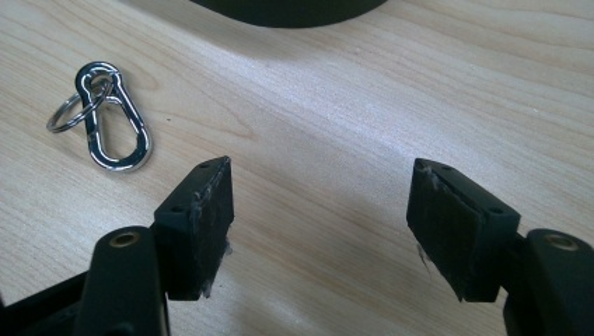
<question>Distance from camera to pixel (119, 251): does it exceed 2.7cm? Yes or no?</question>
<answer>Yes.</answer>
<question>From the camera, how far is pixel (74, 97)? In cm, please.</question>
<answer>From where the picture was taken, pixel (74, 97) is about 13cm away.</answer>
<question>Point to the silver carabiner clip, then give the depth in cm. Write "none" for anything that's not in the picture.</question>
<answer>(112, 115), 13cm</answer>
